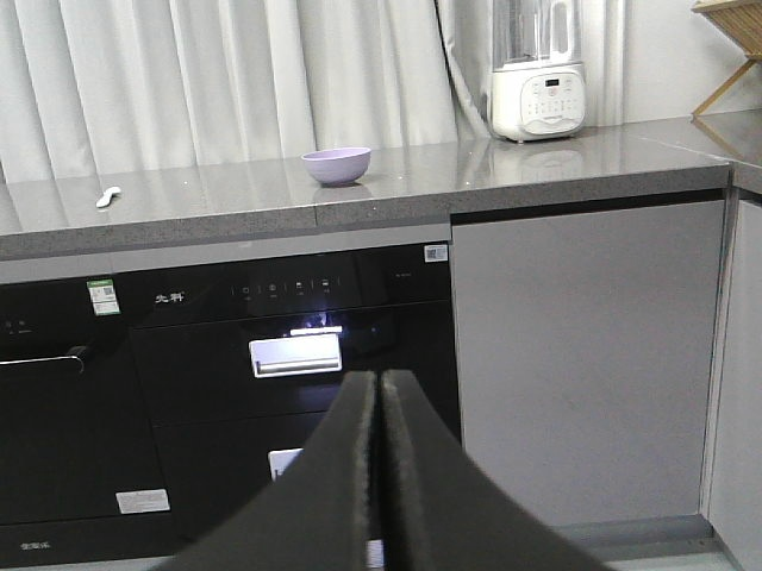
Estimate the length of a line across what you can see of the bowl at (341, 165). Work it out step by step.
Real span: about 11.3 cm
Opposite edges: (308, 170), (368, 162)
Span in pixels = sqrt((368 - 308)^2 + (170 - 162)^2) = 61 px
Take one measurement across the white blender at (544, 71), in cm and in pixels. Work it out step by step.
Real span: about 20.1 cm
Opposite edges: (493, 71), (582, 71)
Span in pixels = 582 - 493 = 89 px
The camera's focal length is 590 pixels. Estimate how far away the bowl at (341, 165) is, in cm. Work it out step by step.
Depth = focal length * real span / span in pixels = 590 * 11.3 / 61 = 109.3 cm
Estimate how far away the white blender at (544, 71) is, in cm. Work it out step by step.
Depth = focal length * real span / span in pixels = 590 * 20.1 / 89 = 133.2 cm
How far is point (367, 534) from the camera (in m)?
0.067
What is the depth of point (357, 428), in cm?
9.3
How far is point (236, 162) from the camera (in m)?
1.616
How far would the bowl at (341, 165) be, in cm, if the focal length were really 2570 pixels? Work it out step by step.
Depth = focal length * real span / span in pixels = 2570 * 11.3 / 61 = 476.1 cm
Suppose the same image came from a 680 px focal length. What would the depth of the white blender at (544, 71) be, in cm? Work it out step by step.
Depth = focal length * real span / span in pixels = 680 * 20.1 / 89 = 153.6 cm
